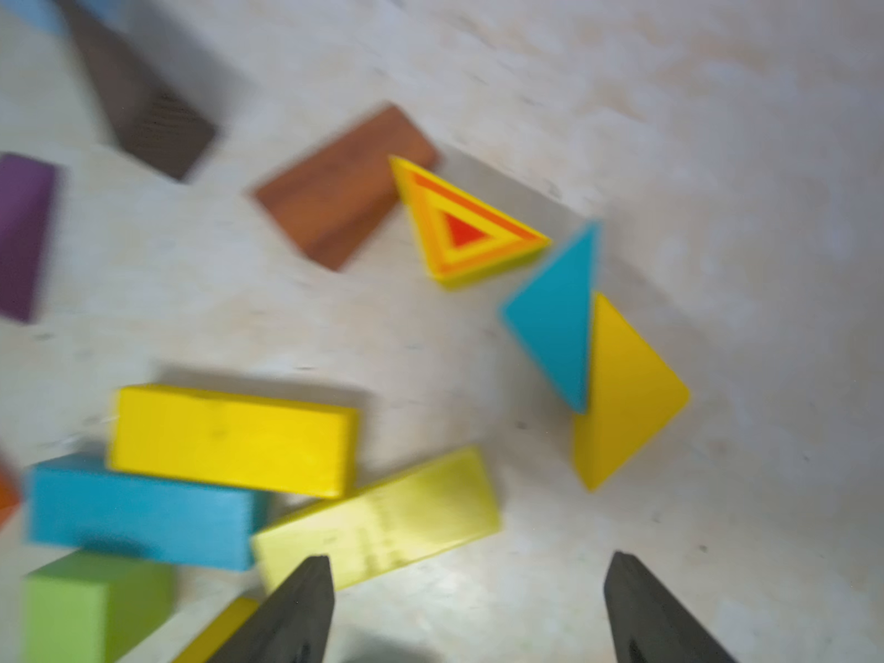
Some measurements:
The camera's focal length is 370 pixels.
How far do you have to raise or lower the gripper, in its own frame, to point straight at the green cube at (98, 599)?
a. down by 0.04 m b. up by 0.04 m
a

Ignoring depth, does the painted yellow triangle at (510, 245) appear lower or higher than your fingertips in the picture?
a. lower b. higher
b

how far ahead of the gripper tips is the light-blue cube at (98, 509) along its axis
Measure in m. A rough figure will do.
0.04 m

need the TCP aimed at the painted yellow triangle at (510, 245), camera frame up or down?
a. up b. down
a

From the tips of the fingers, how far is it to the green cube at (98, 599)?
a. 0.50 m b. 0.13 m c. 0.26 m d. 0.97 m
b

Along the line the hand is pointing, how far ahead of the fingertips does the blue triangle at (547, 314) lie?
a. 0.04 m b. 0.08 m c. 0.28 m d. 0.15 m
a

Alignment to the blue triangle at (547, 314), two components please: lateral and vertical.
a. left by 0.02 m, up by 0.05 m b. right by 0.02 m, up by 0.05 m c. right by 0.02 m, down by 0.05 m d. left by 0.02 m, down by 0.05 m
b

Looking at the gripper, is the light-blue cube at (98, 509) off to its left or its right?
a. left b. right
a

